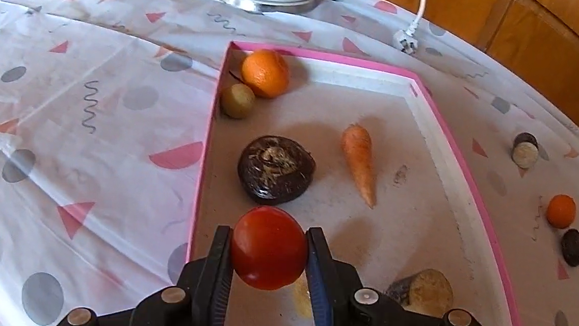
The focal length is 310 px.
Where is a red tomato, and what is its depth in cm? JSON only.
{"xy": [268, 243], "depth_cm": 10.2}
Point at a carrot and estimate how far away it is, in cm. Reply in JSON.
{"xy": [356, 142], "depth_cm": 21.3}
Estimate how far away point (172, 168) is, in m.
0.20
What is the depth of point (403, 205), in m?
0.21
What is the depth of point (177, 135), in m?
0.22
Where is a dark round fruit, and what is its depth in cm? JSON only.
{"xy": [274, 167], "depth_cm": 17.9}
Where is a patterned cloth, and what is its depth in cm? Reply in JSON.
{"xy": [47, 119], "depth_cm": 20.8}
